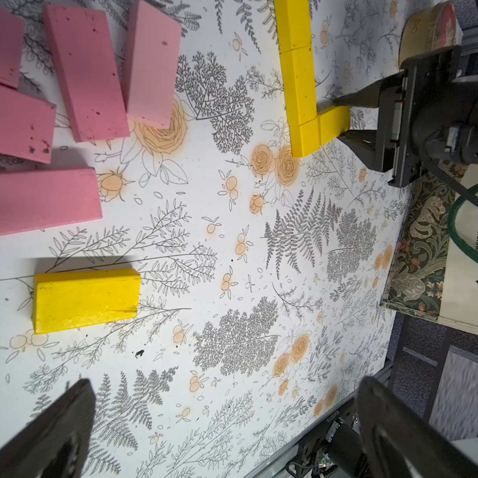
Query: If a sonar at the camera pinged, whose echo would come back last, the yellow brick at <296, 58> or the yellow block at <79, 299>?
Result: The yellow brick
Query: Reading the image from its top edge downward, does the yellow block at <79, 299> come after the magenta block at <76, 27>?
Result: Yes
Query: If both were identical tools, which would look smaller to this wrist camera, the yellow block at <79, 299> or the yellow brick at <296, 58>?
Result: The yellow brick
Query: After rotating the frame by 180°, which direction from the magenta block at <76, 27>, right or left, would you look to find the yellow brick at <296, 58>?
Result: Left
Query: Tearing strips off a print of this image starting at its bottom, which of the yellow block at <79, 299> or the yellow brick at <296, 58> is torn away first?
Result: The yellow block
